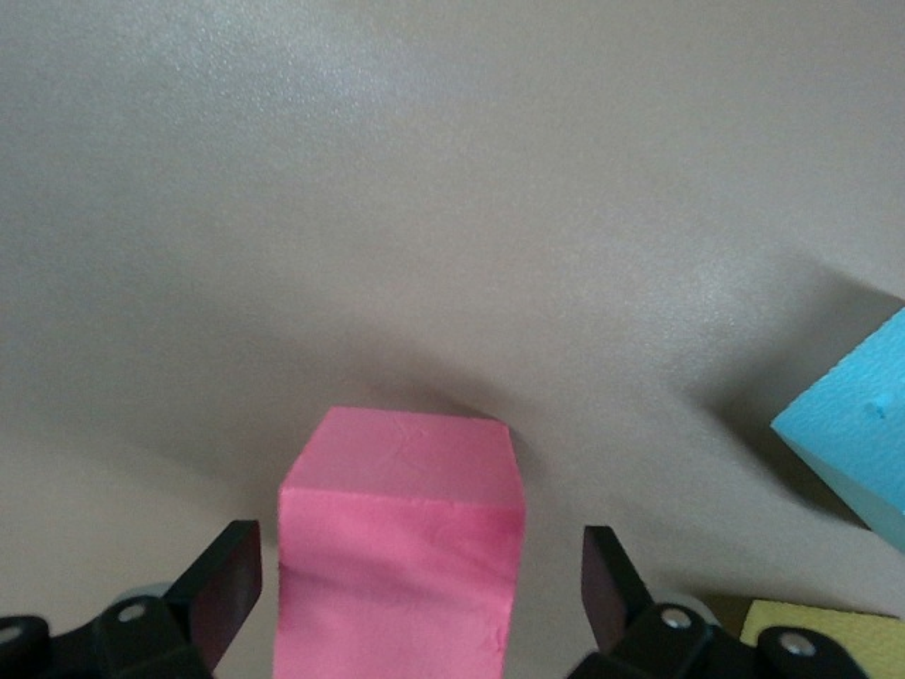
Seen from the gripper's frame, the fingertips reach the yellow block seen at (871, 640) by moving 159 millimeters to the right, 46 millimeters down and 27 millimeters forward.
According to the wrist camera, the light blue block seen at (843, 425) sits relative to the claw's center line at 38 millimeters up.
